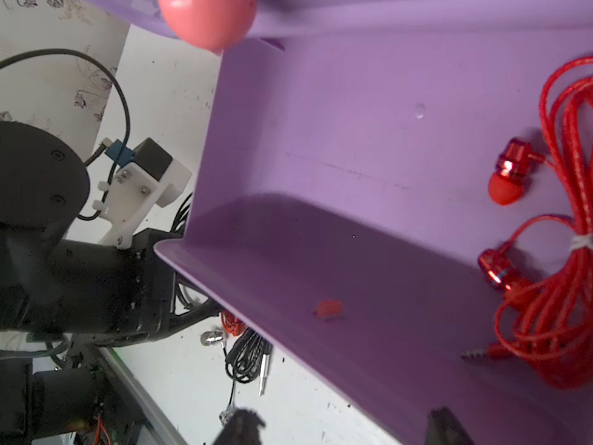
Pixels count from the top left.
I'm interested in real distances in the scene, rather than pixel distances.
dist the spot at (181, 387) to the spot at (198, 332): 5.1 centimetres
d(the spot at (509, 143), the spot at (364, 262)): 8.1 centimetres
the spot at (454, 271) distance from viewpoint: 16.1 centimetres
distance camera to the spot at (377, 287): 18.5 centimetres
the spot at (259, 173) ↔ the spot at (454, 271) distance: 12.1 centimetres
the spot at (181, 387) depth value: 40.7 centimetres
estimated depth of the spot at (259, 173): 23.5 centimetres
